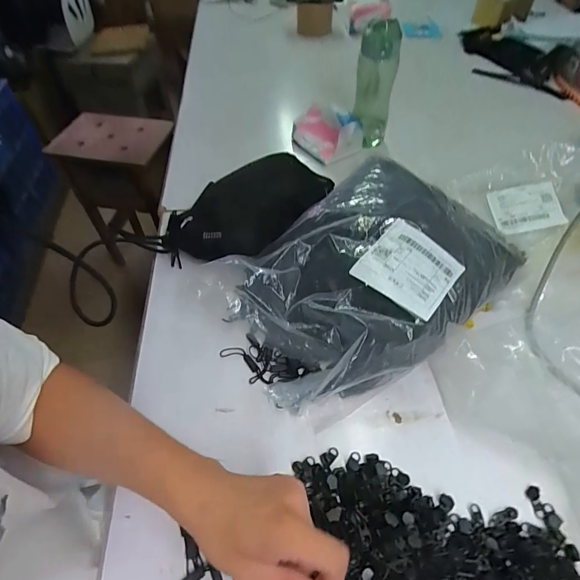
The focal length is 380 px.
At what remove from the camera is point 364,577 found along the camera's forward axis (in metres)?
0.330

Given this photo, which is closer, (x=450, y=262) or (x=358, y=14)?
(x=450, y=262)

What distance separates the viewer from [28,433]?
32.0cm

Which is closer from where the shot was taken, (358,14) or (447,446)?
(447,446)

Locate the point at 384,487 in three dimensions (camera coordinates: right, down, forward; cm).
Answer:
(9.4, 19.8, 37.8)

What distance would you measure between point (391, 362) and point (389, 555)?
0.563 feet

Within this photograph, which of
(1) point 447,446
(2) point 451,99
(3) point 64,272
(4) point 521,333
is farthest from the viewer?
(3) point 64,272

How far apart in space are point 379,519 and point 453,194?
0.505 metres

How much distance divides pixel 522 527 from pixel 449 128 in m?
1.329

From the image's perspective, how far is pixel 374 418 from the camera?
0.430 metres

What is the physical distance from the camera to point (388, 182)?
52.0 centimetres

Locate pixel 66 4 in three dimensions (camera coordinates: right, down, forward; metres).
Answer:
(-0.929, -1.187, 1.570)

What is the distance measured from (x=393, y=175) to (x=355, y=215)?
0.116m

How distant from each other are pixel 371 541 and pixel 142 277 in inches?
53.07

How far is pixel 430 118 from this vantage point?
4.410ft

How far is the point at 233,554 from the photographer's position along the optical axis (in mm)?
255

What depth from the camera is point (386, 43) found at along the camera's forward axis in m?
0.629

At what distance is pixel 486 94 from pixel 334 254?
909 millimetres

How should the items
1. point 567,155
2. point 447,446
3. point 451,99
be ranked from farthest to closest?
point 451,99, point 567,155, point 447,446

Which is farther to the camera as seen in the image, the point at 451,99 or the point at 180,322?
the point at 451,99

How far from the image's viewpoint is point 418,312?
399mm

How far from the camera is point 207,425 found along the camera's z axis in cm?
42.9

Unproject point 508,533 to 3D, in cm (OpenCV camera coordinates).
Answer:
(20.7, 23.0, 35.7)
